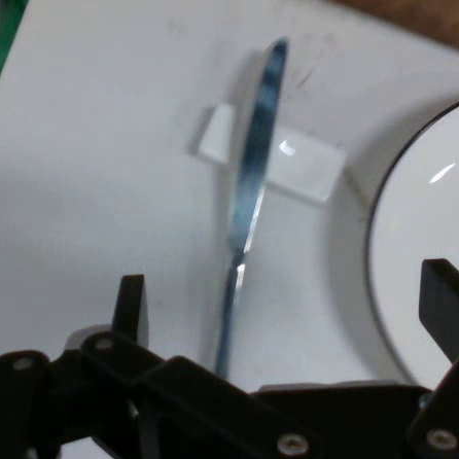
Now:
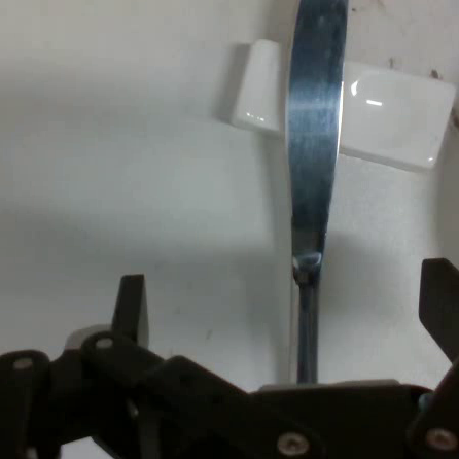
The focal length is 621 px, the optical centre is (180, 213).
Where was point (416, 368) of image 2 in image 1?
[301, 351]
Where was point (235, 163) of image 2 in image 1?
[195, 185]
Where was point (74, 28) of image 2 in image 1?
[100, 77]
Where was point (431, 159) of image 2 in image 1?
[325, 198]
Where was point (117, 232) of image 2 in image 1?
[103, 220]
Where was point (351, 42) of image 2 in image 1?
[286, 117]
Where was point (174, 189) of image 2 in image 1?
[149, 197]
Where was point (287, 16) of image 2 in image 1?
[246, 93]
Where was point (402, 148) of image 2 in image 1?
[307, 188]
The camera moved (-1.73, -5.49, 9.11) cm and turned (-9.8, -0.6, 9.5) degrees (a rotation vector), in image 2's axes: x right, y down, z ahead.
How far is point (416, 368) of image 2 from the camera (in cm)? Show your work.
Same point in image 1: (301, 351)
Lens distortion: small
Corrected for the turn = (301, 351) rotated by (9.8, 0.6, -9.5) degrees = (317, 221)
Shift in y = 221 − 368 = -147 px
Pixels from centre = 221 − 213 = 8 px
Depth = (focal length × move down − pixels from centre × move ahead) ÷ shift = (621 × (-5.49) − 8 × 9.11) ÷ (-147) = (-3409.29 − 72.88) ÷ (-147) = -3482.17 ÷ (-147) = 23.7 cm
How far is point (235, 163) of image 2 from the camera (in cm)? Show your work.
Same point in image 1: (195, 185)
Lens distortion: small
Corrected for the turn = (195, 185) rotated by (9.8, 0.6, -9.5) degrees = (188, 74)
Shift in y = 74 − 163 = -89 px
Pixels from centre = 74 − 213 = -139 px
Depth = (focal length × move down − pixels from centre × move ahead) ÷ shift = (621 × (-5.49) − (-139) × 9.11) ÷ (-89) = (-3409.29 − (-1266.29)) ÷ (-89) = -2143 ÷ (-89) = 24.1 cm
